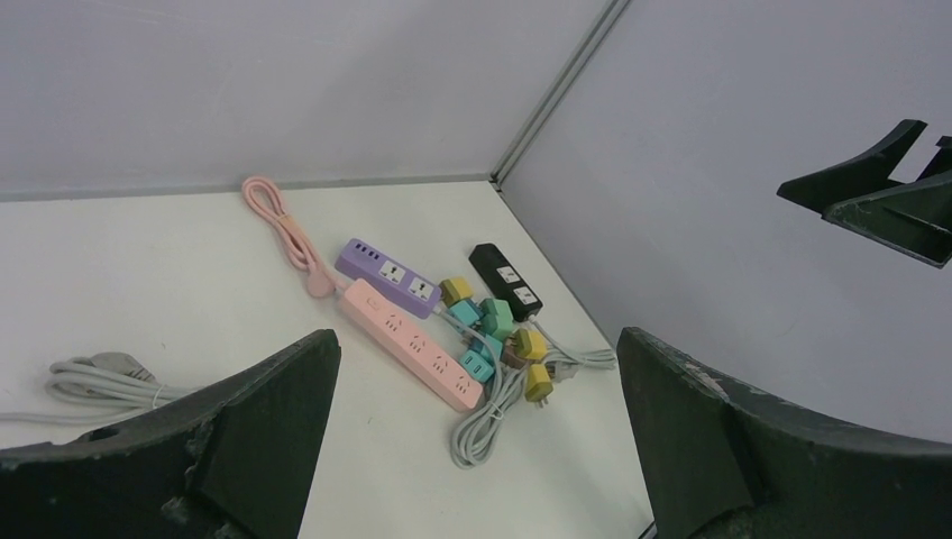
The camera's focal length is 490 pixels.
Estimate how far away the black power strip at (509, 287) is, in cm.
87.9
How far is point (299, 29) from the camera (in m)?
0.594
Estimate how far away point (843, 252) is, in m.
0.714
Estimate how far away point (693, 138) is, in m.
0.836
